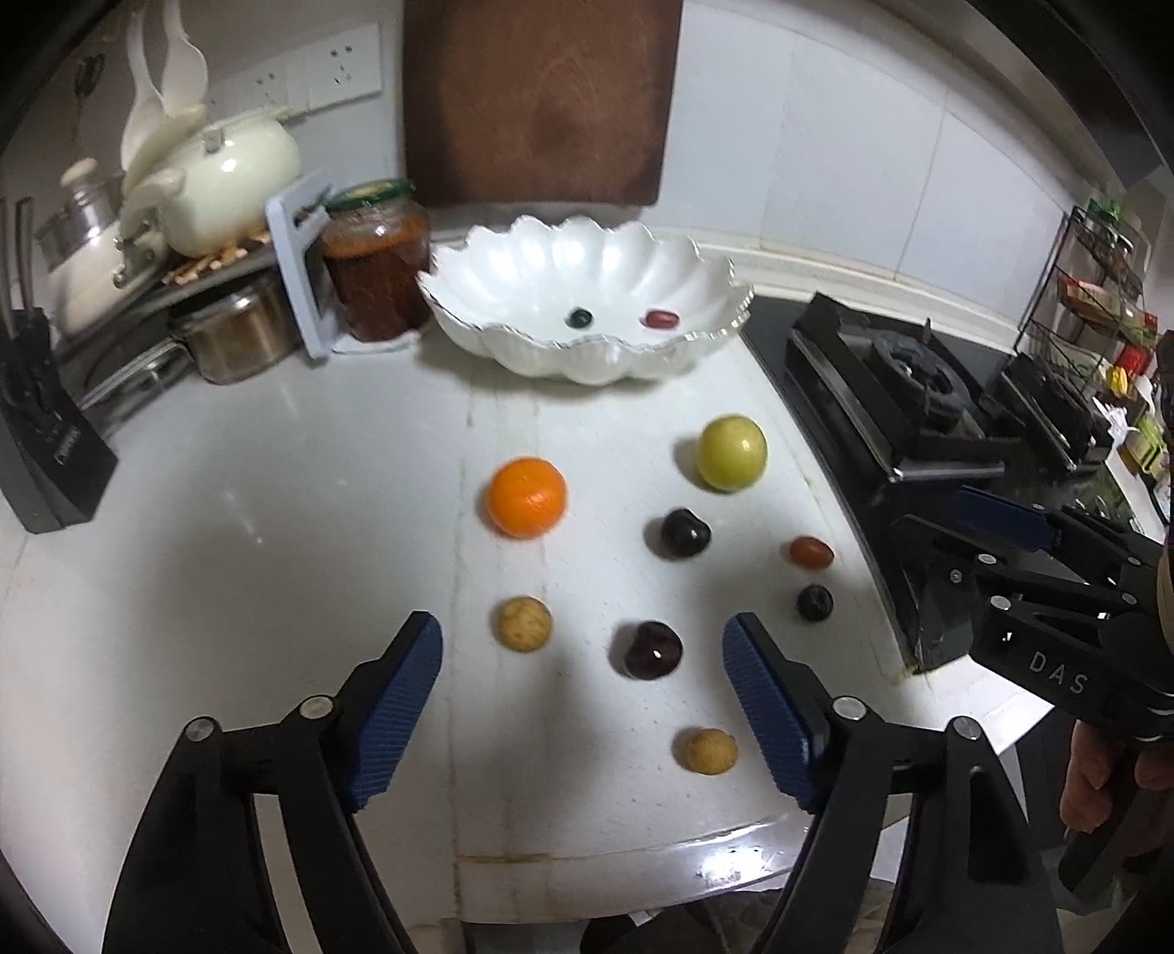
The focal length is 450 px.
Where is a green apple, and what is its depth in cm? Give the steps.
Position in the image: (732, 452)
Opposite edges: (730, 414), (730, 493)
Size in pixels = 493 - 414 = 79 px
Real size: about 4.9 cm
Depth = focal length * real size / size in pixels = 450 * 4.9 / 79 = 27.9 cm
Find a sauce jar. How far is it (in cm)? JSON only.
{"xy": [378, 261], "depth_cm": 31.0}
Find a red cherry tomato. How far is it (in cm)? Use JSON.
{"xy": [661, 318], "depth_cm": 38.2}
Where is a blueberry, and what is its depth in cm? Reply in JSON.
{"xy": [580, 318], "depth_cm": 37.7}
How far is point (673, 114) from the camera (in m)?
0.346
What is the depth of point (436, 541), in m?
0.250
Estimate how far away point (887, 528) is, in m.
0.264
